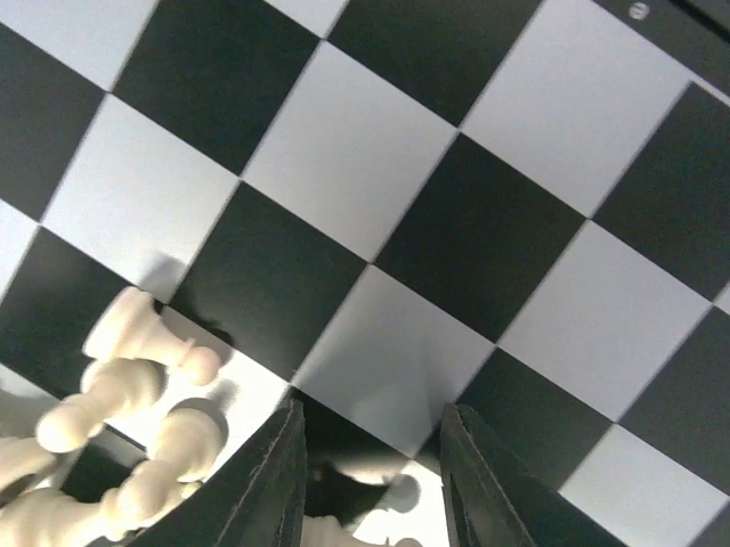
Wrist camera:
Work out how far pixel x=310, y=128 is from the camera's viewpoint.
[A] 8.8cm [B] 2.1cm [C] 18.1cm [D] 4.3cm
A
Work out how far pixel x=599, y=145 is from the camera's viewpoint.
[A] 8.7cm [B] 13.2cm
A
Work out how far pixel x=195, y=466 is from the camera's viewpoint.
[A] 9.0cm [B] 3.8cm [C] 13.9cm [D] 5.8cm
A
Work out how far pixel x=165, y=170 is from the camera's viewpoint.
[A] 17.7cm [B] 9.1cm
B
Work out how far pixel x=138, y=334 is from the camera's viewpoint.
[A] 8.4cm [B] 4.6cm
A
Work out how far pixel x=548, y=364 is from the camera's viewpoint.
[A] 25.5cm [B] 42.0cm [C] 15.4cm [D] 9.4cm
D
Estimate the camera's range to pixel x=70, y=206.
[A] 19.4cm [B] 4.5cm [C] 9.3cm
C
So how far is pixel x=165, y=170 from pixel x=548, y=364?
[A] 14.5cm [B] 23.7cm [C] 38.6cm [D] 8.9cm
D
